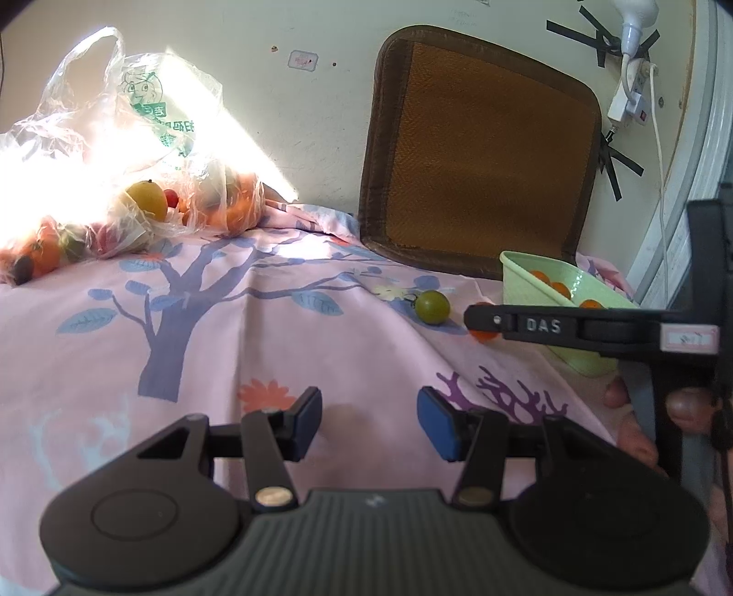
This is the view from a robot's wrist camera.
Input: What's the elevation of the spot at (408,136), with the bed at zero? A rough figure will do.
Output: 13 centimeters
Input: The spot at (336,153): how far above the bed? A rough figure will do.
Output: 9 centimeters
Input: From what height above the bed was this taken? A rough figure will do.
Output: 13 centimeters
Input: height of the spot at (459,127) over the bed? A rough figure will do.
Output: 16 centimeters
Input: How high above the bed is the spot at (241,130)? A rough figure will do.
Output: 10 centimeters
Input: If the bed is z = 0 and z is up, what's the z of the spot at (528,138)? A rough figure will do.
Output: 19 centimeters
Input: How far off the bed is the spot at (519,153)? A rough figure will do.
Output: 16 centimeters
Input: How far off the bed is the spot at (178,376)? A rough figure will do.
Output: 0 centimeters
